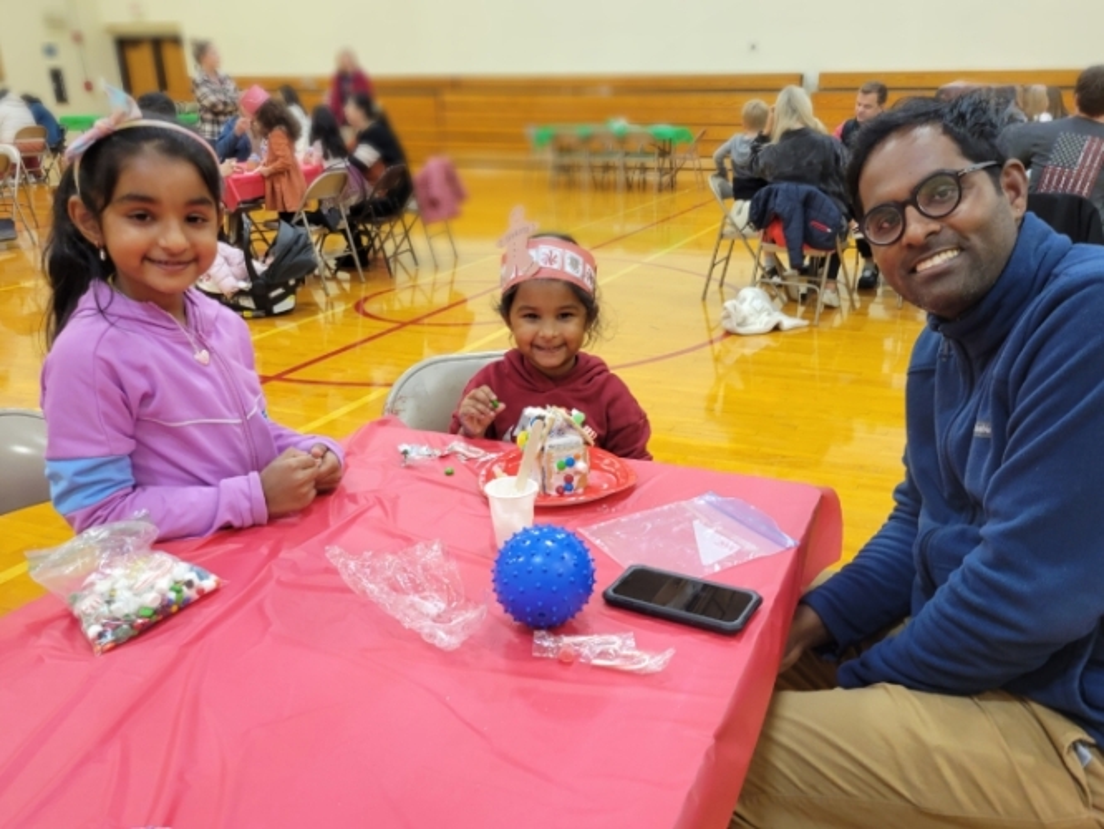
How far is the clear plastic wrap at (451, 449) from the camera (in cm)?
165.4
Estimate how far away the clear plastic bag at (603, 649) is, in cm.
101.1
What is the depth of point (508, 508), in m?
1.285
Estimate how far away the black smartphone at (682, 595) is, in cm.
111.8
